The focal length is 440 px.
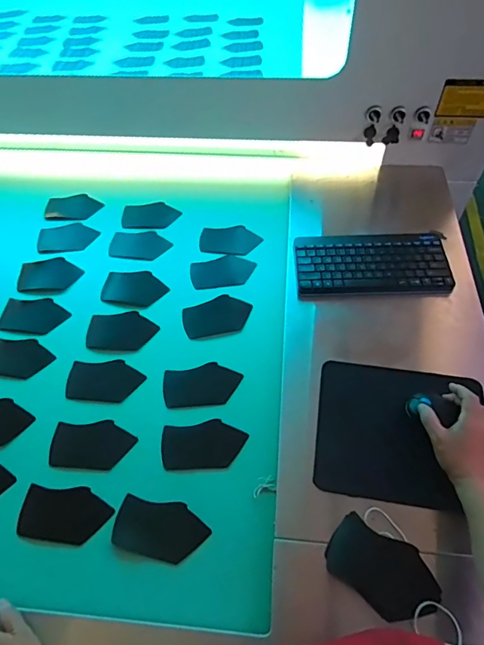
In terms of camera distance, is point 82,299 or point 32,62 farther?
point 32,62

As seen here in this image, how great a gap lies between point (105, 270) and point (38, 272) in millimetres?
141

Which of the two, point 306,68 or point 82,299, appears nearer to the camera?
point 82,299

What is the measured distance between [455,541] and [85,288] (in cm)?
75.6

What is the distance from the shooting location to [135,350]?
80.1 cm

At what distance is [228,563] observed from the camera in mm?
587

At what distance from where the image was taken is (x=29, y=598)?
564 millimetres

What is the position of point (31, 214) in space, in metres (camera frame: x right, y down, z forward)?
(-0.487, -0.250, 1.021)

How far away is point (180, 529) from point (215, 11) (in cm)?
180.5

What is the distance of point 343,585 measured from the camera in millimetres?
555

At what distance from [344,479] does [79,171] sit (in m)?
0.945

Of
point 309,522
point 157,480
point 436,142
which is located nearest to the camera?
point 309,522

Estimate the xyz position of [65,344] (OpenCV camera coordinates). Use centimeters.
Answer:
(-32.3, 4.1, 80.7)

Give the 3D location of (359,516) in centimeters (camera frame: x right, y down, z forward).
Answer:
(15.7, 26.1, 59.3)

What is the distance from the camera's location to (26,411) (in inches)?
28.79

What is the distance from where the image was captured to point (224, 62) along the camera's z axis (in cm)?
145.7

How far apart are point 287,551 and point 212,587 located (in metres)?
0.106

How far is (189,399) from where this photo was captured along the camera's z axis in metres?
0.743

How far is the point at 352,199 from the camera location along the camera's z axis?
1043mm

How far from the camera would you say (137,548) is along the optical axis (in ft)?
2.001

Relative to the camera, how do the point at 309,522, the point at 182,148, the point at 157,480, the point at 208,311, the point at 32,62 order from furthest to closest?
the point at 32,62, the point at 182,148, the point at 208,311, the point at 157,480, the point at 309,522

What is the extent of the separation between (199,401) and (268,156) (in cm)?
66.3

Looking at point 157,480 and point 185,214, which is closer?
point 157,480
